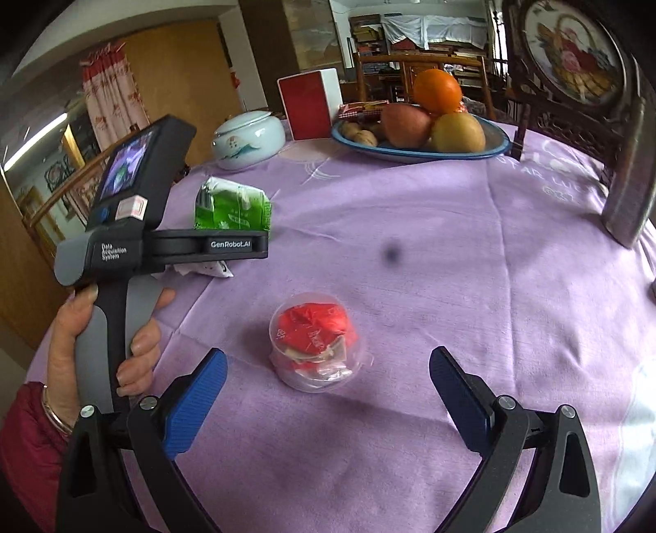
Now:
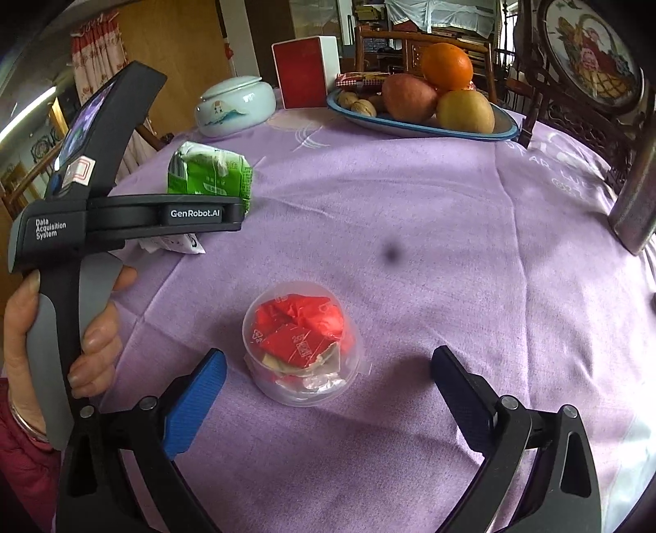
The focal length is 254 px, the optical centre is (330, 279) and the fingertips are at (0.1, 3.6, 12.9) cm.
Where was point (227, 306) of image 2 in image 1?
[253, 317]
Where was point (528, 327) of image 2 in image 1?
[513, 323]
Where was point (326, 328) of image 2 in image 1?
[334, 326]
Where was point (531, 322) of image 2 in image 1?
[515, 318]
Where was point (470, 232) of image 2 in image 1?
[459, 245]
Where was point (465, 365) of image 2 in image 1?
[458, 362]
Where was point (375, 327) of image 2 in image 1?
[376, 329]
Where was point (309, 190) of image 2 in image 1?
[318, 218]
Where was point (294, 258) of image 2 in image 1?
[308, 277]
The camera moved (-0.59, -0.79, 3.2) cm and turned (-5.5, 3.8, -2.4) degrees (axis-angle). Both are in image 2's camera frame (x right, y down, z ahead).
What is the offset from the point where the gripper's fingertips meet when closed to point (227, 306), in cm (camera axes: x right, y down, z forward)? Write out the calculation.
In image 1: (253, 317)
Lens distortion: small
With the camera's turn undone = (253, 317) rotated by (5.5, -3.8, 2.4) degrees = (234, 289)
Disparity in y = 289 − 306 = -17 px
Pixels from centre = 289 − 279 = 10 px
Depth = (focal length × move down − pixels from centre × move ahead) ÷ disparity = (254 × (-0.79) − 10 × 3.2) ÷ (-17) = (-200.66 − 32) ÷ (-17) = -232.66 ÷ (-17) = 13.7 cm
Right of the camera ≈ -6.0 cm
Down from the camera ≈ 1.6 cm
Offset = (right, down, depth) − fingertips = (-6.0, 1.6, 13.7) − (0.1, 3.6, 12.9) = (-6.1, -2.0, 0.8) cm
Between the fingers? no
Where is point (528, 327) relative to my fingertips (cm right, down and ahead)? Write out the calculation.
In image 1: (513, 323)
Lens distortion: too large to triangulate
Depth by eye ≈ 11.6 cm
Right of the camera ≈ 11.9 cm
Down from the camera ≈ 2.9 cm
Offset = (right, down, depth) − fingertips = (11.9, 2.9, 11.6) − (0.1, 3.6, 12.9) = (11.8, -0.7, -1.3) cm
Between the fingers? no
